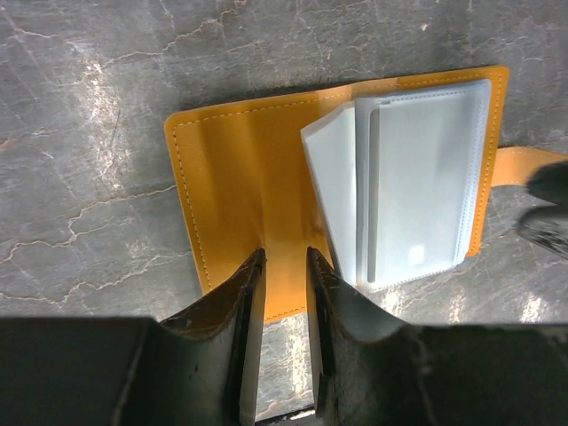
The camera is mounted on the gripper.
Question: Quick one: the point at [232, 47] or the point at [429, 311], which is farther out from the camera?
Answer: the point at [429, 311]

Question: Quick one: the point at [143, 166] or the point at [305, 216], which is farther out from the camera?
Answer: the point at [305, 216]

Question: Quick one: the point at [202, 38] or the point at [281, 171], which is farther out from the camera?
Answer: the point at [281, 171]

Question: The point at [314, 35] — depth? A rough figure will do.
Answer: 137 mm

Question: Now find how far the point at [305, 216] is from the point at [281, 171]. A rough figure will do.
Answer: 25 mm

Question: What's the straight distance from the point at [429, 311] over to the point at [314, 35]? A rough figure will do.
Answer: 176 mm

